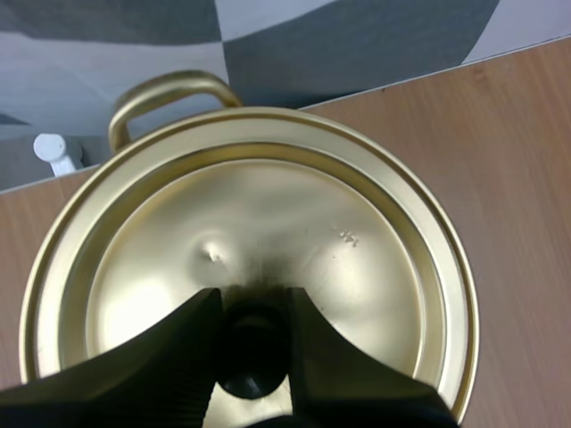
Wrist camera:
does the point at x=495, y=68 sit closer to the lens than the point at x=467, y=13 does
A: Yes B: No
=> B
does the point at x=64, y=353 sit closer to the lens than the point at x=528, y=179 does
A: Yes B: No
=> A
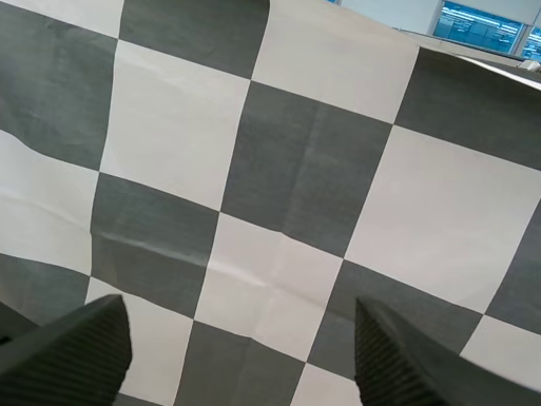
does the point at x=432, y=367 sit closer to the lens than the point at x=99, y=331 does
A: No B: Yes
=> B
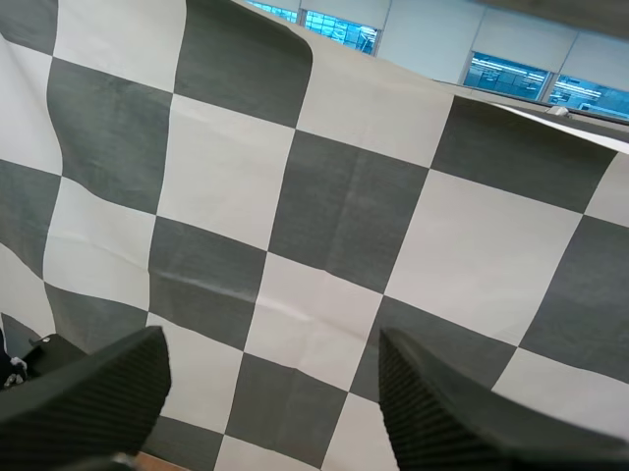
does the point at x=563, y=62 sit closer to the lens than the point at x=572, y=124 does
A: Yes B: No
=> B
